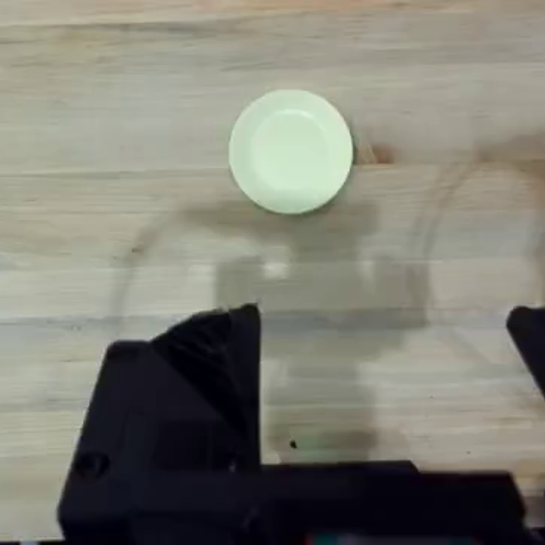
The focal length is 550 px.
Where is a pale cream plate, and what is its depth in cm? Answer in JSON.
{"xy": [289, 149], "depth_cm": 52.0}
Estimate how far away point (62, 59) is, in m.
0.521
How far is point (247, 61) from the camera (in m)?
0.519
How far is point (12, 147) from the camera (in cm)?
52.6
